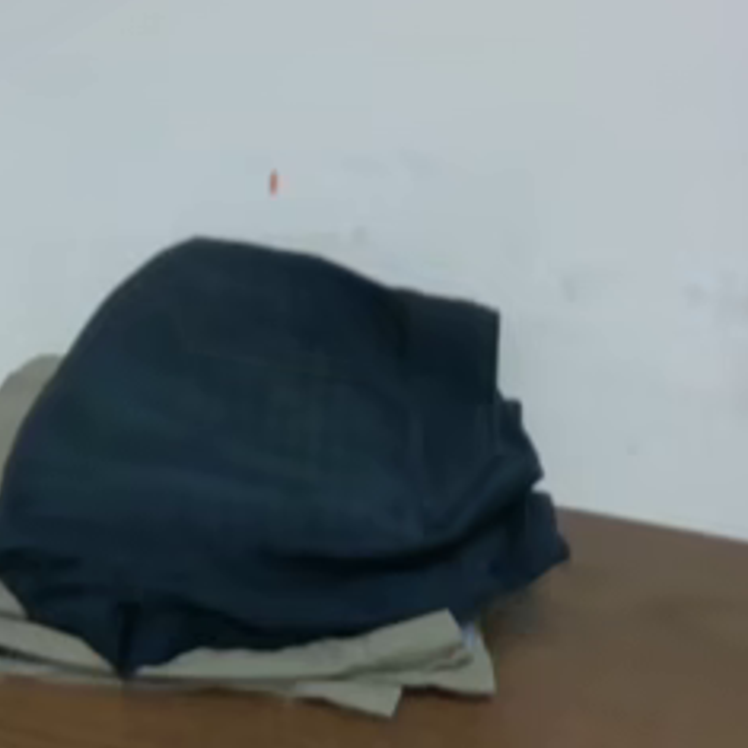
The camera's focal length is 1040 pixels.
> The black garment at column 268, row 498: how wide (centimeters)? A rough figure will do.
Maybe 26 centimeters.
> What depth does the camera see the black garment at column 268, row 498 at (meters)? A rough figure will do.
Depth: 0.44 meters.
